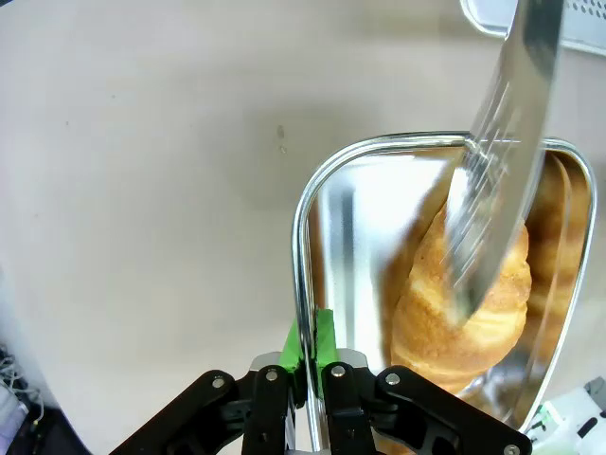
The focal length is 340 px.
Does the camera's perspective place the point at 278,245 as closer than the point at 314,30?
No

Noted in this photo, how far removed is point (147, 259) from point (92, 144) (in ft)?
0.375

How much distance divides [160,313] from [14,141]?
0.741ft

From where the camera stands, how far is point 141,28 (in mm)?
226

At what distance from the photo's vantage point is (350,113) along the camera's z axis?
0.270 meters

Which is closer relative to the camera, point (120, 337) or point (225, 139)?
point (225, 139)

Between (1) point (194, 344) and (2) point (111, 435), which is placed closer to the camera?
(1) point (194, 344)

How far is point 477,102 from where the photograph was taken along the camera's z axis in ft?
0.908

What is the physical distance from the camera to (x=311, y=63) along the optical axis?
253mm

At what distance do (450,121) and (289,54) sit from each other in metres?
0.153

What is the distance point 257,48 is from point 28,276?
319 millimetres

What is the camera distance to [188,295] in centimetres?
30.5

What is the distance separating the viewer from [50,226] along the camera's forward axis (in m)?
0.267

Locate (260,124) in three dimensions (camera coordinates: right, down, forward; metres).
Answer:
(-0.034, -0.086, 0.265)

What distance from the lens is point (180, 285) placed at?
0.988 ft

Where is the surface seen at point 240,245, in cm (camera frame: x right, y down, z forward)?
(-5.4, 1.2, 29.6)

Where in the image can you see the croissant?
[440,332]

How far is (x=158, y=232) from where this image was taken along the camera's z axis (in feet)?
0.929
